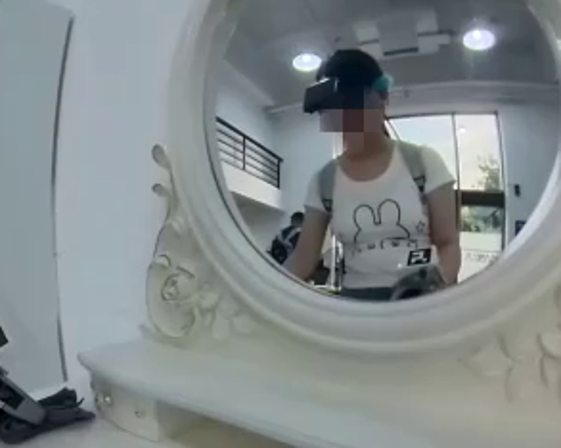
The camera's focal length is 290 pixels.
Operator: Compare the depth of the point at (142, 267) and the point at (159, 357); which is closer to the camera?
Robot: point at (159, 357)
Operator: i need the depth for the point at (150, 334)
(Unit: centimeters)
Robot: 42.6
Operator: Are the camera and the point at (127, 280) separated by more than 30 cm? Yes or no?
Robot: yes
Operator: So how far is the point at (142, 267) from the point at (159, 357), in centimeters?
Robot: 21.1
Operator: Depth estimate for the point at (213, 447), please. (Unit: centimeters)
Robot: 26.5
Operator: Please estimate how far the point at (127, 280) lies from the point at (253, 295). (Unit: centimeters)
Robot: 33.9
